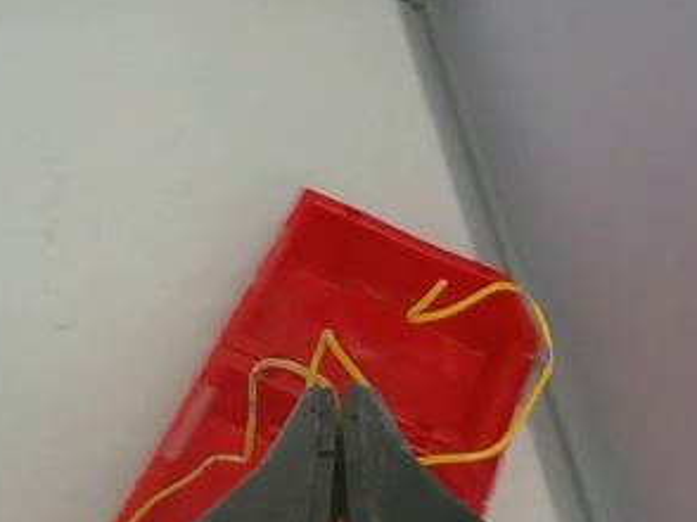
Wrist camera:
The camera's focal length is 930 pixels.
which is nearer, the spot at (385, 364) or the spot at (117, 65)
1: the spot at (385, 364)
2: the spot at (117, 65)
-> 1: the spot at (385, 364)
Estimate the real-world distance between the spot at (375, 307) and the spot at (46, 231).
1: 32 cm
2: 45 cm
3: 22 cm
-> 3: 22 cm
How far does the spot at (375, 307) lie from the point of view of this shot?
1: 116 cm
2: 62 cm
3: 33 cm
-> 2: 62 cm
Does the gap between the lens and the spot at (46, 231) exceed 130 cm?
1: Yes
2: No
-> 2: No
Is distance camera to the spot at (688, 219) smaller than 100 cm?
1: No
2: Yes
-> 2: Yes
Find the depth of the spot at (508, 233).
1: 73 cm
2: 35 cm
-> 1: 73 cm
